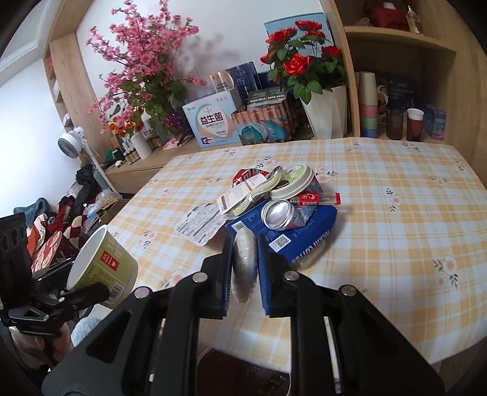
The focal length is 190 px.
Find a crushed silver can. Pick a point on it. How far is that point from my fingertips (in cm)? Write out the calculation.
Where the fingertips would meet: at (245, 247), depth ≈ 12.9 cm
Crushed silver can: at (279, 215), depth ≈ 28.0 cm
Forward = object depth − fingertip depth = 28.0 − 12.9 = 15.1 cm
Right of the fingertips ≈ 5.3 cm
Down from the fingertips ≈ -0.6 cm
Total distance = √(forward² + right² + down²) = √(15.1² + 5.3² + (-0.6)²) = 16.0 cm
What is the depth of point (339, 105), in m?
0.494
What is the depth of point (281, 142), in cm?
64.7
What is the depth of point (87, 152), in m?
1.292
